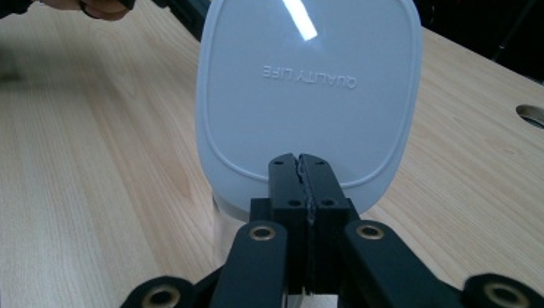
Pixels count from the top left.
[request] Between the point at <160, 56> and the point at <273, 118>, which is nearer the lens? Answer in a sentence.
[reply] From the camera's viewpoint, the closer of the point at <273, 118> and the point at <160, 56> is the point at <273, 118>.
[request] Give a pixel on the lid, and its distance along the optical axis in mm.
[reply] <311, 85>, 124 millimetres
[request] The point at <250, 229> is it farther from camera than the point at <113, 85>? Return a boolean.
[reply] false
